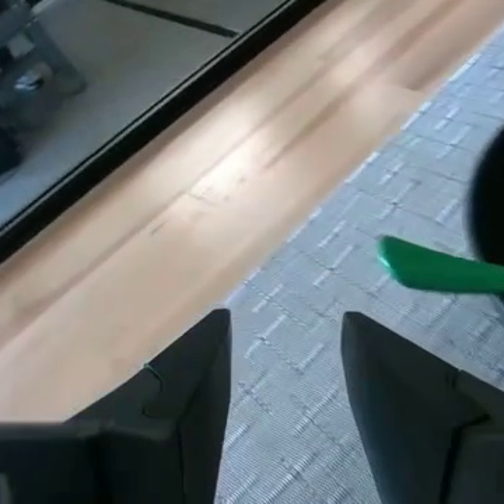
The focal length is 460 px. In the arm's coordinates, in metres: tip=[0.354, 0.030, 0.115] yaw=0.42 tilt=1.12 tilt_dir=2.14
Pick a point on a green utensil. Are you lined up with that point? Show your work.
Green utensil: pixel (427, 270)
Where the gripper would land if it went straight down: (359, 477)
Gap right in the picture ≈ 0.036 m
Gap up in the picture ≈ 0.021 m
Picture right, in the arm's axes = (cos(yaw), sin(yaw)) = (cos(0.42), sin(0.42)) = (0.913, 0.408)
Picture up, in the arm's axes = (-sin(yaw), cos(yaw)) = (-0.408, 0.913)
Move = gap right · picture right + gap up · picture up = 0.036 · (0.913, 0.408) + 0.021 · (-0.408, 0.913) = (0.024, 0.034) m
New position = tip + move = (0.354, 0.030) + (0.024, 0.034) = (0.378, 0.064) m
Distance to move = √(0.024² + 0.034²) = 0.042 m
Lined up (within 0.02 m)? 0.042 ≥ 0.02, so no
